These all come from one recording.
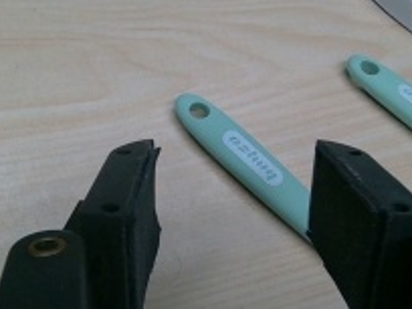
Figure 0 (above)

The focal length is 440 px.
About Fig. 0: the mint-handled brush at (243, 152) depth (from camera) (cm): 15
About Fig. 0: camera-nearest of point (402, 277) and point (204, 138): point (402, 277)
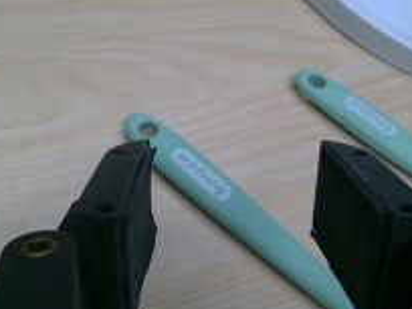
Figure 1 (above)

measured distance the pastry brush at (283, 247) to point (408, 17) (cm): 15
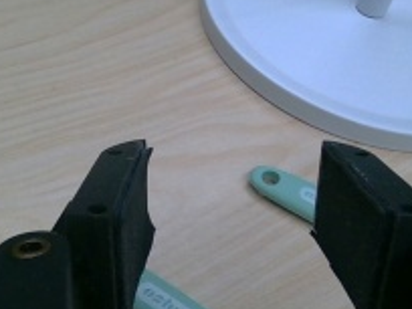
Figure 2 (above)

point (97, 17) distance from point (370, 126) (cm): 16
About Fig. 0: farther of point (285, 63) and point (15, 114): point (285, 63)
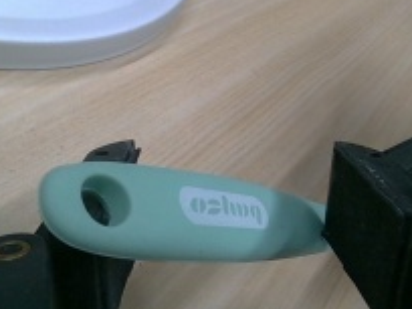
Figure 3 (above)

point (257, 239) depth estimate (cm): 9
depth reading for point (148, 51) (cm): 18
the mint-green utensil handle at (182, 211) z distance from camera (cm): 8
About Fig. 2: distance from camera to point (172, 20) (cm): 26
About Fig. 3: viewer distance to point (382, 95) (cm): 26
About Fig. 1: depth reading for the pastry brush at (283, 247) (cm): 14
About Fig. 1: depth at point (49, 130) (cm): 15
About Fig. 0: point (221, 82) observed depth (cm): 17
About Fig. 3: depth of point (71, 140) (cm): 14
